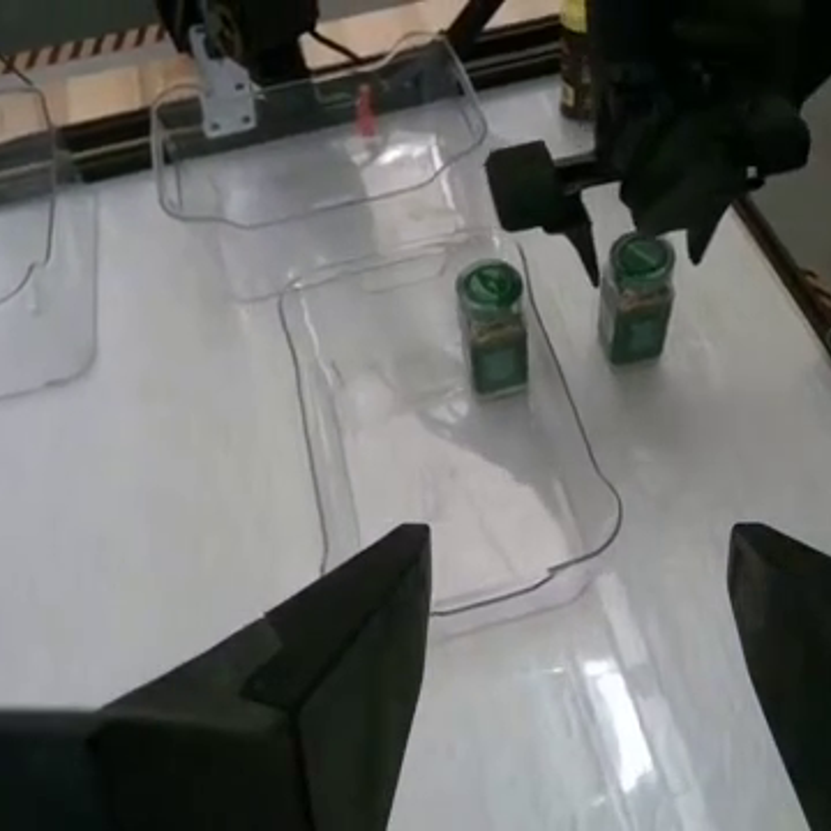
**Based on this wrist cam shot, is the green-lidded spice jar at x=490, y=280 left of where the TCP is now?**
Yep.

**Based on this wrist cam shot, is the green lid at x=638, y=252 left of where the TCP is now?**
Nope.

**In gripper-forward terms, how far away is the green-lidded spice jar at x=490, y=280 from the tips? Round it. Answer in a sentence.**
The fingertips would come level with the green-lidded spice jar at x=490, y=280 after a forward move of 40 centimeters.

